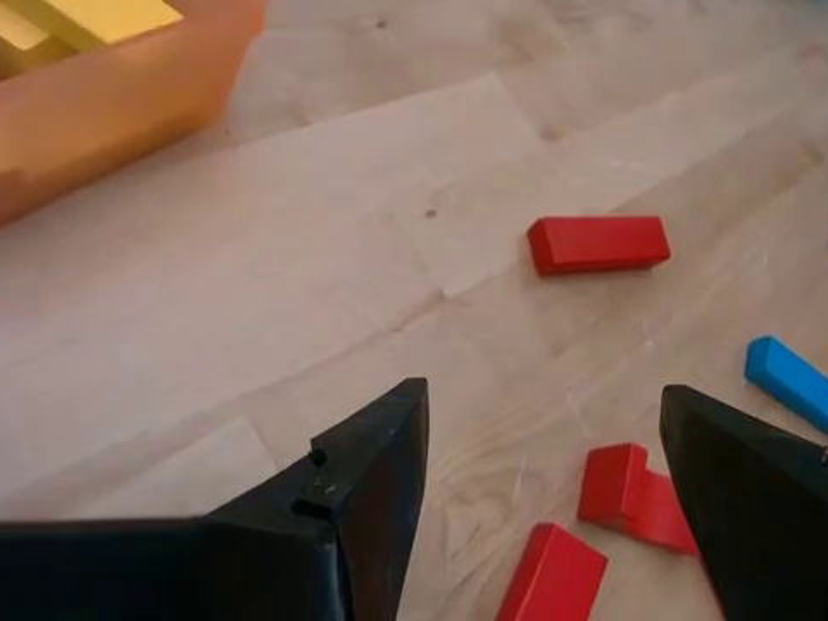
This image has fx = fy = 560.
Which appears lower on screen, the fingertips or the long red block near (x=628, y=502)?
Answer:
In the picture, the long red block near (x=628, y=502) appears lower than the fingertips.
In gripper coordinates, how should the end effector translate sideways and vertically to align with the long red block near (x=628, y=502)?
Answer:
Move 4.2 centimeters to the right and 9.2 centimeters down.
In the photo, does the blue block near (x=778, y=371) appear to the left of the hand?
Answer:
No.
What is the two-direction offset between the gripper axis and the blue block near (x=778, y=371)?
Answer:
In the gripper's own frame, pointing the fingers straight at the blue block near (x=778, y=371) calls for a shift of 14.4 centimeters to the right and 7.8 centimeters down.
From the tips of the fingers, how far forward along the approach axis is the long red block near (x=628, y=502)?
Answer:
8.9 centimeters more.
